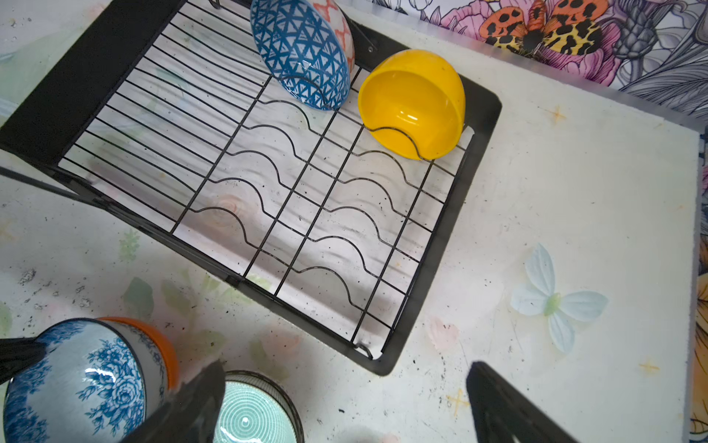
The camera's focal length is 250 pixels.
Question: What's the along-axis gap between the gripper tips and the yellow bowl at x=411, y=93, in centimetres? Reply in plain English.
Answer: The yellow bowl at x=411, y=93 is 23.6 cm ahead.

Question: Is the blue patterned bowl at x=77, y=397 less than 20 cm from the gripper's fingertips?
Answer: No.

Question: How far away from the fingertips is the blue geometric bowl at x=301, y=51, in centimetres? Reply in plain English.
Answer: I'd put it at 32.6 cm.

Question: Per the end effector's camera, does it need to go up or down to point at the yellow bowl at x=411, y=93? Reply in plain English.
Answer: Head up to aim at the yellow bowl at x=411, y=93.

Question: Give the horizontal offset in the image from the fingertips to the yellow bowl at x=411, y=93. [centimetres] Reply in plain English.
Answer: 7.2 cm to the right to line up with the yellow bowl at x=411, y=93.

